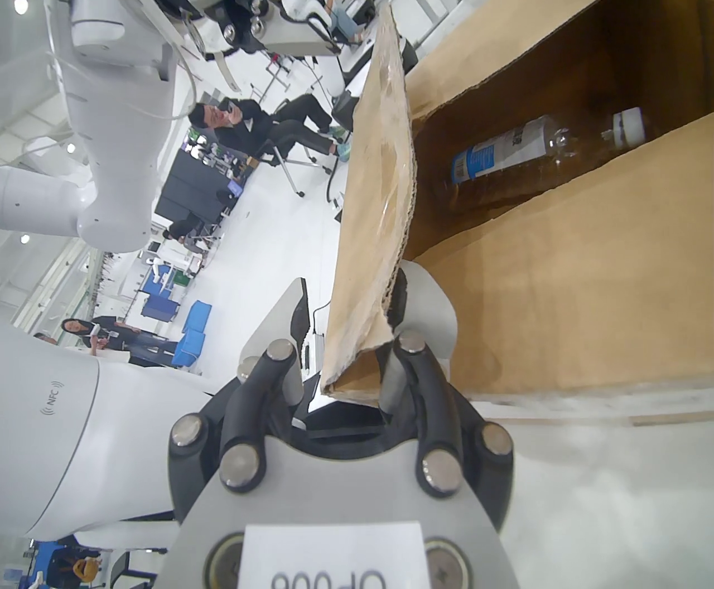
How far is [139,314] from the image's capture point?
442.0 cm

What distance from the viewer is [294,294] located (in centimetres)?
11.9

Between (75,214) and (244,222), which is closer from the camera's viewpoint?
(75,214)

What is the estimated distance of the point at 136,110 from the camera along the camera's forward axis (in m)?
0.287

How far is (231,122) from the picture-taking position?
2.019m

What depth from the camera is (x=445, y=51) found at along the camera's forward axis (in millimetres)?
209

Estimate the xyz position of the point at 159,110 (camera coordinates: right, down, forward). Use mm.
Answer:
(-220, -204, 302)

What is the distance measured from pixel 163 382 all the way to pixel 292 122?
2.149m

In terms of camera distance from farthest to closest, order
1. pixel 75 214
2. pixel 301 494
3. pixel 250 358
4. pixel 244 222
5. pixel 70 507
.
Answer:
1. pixel 244 222
2. pixel 75 214
3. pixel 70 507
4. pixel 250 358
5. pixel 301 494

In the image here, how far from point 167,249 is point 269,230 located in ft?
9.656

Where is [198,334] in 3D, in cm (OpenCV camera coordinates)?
(-178.0, 62.0, 321.1)

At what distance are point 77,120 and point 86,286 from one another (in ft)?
18.359

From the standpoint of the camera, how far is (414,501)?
0.051 meters

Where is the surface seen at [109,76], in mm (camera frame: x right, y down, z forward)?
(-237, -208, 246)

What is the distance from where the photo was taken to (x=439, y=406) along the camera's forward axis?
0.068 m

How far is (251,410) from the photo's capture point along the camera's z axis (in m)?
0.066

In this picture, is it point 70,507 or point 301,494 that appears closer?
point 301,494

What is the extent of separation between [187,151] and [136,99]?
5426 mm

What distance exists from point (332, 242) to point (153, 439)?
5.285ft

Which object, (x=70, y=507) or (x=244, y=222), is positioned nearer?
(x=70, y=507)

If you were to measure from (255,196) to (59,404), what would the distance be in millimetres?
4410

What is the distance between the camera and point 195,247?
505.6cm

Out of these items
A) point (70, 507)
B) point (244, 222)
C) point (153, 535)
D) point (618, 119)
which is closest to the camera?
point (618, 119)
